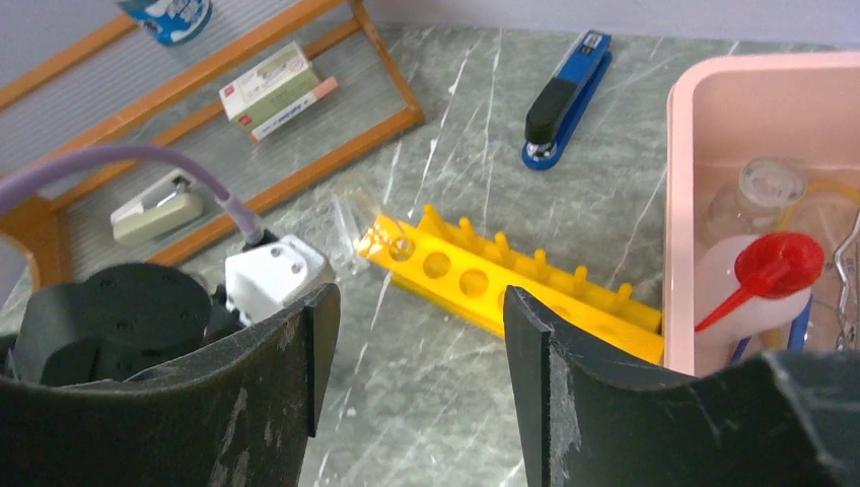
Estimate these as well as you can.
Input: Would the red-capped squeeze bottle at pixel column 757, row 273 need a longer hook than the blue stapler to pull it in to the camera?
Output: No.
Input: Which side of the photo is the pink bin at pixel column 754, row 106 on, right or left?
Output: Right.
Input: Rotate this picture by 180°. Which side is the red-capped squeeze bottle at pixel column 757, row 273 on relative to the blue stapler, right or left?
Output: Left.
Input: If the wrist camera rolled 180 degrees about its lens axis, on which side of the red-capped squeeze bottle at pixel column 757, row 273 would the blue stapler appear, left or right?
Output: Right.
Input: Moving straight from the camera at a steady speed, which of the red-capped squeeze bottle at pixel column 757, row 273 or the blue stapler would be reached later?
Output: The blue stapler.
